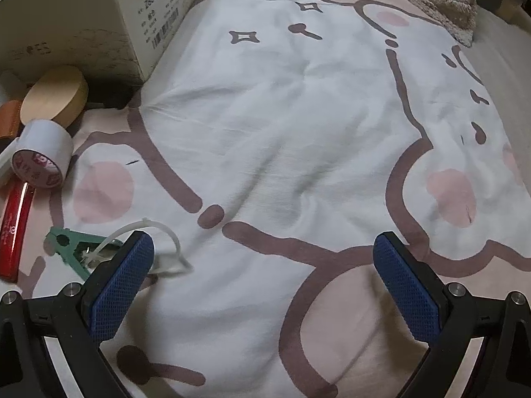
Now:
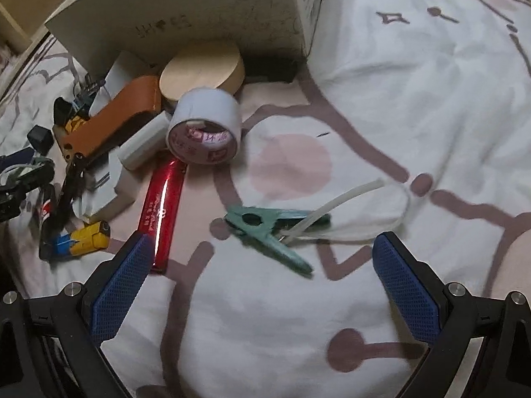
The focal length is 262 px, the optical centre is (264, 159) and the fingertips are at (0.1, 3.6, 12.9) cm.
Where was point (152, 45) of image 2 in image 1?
[27, 66]
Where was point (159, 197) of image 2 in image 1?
[12, 216]
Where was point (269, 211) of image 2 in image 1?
[76, 234]
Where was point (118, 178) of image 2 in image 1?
out of view
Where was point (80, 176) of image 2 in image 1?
out of view
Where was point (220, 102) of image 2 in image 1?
[50, 133]
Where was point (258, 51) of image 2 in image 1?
[104, 77]
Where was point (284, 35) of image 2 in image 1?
[121, 62]
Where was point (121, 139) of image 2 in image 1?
out of view
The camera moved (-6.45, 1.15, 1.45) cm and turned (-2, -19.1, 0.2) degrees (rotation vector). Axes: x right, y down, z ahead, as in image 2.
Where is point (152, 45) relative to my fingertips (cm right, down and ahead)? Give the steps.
Same point in image 1: (27, 66)
Lens distortion: too large to triangulate
Estimated depth ≈ 21.8 cm
Right of the camera ≈ -10.8 cm
Down from the camera ≈ -10.9 cm
Offset = (right, down, depth) - fingertips = (-10.8, -10.9, 21.8) - (0.1, 3.6, 12.9) = (-10.9, -14.5, 8.9) cm
Between the fingers? no
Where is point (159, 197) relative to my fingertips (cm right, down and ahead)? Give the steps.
Same point in image 1: (12, 216)
Lens distortion: too large to triangulate
Estimated depth ≈ 15.4 cm
Right of the camera ≈ -6.6 cm
Down from the camera ≈ 2.4 cm
Offset = (right, down, depth) - fingertips = (-6.6, 2.4, 15.4) - (0.1, 3.6, 12.9) = (-6.7, -1.2, 2.5) cm
Between the fingers? no
